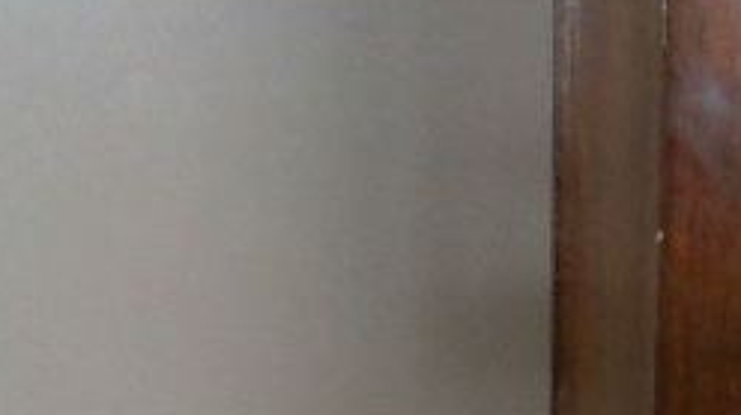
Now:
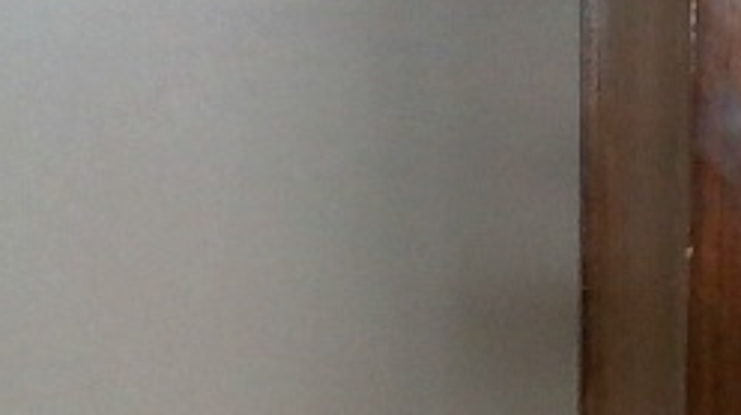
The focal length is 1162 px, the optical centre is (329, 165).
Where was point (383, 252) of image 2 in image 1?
[349, 239]
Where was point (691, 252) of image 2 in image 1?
[662, 236]
